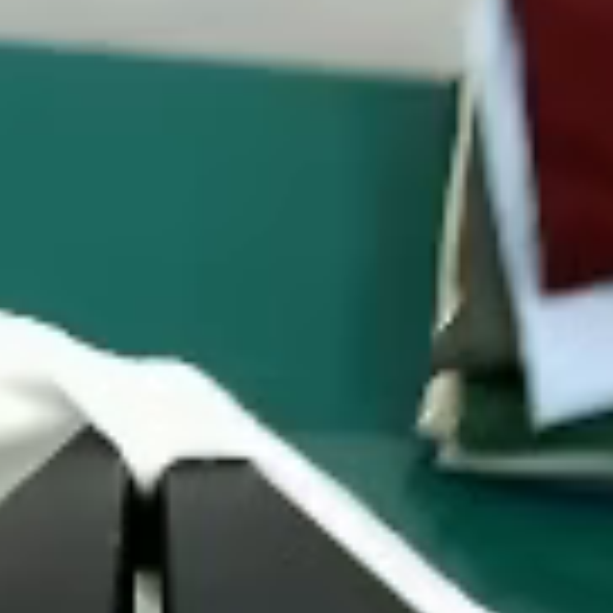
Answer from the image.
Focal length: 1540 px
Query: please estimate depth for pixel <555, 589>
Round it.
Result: 83 cm or so.
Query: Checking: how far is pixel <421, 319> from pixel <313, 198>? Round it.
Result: I get 10 cm.
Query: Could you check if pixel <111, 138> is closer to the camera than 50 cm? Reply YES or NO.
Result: NO
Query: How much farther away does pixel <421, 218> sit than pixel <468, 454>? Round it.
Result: Close to 13 cm.
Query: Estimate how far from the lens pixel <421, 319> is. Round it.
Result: It's roughly 92 cm from the lens.
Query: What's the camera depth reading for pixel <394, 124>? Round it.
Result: Roughly 101 cm from the viewpoint.
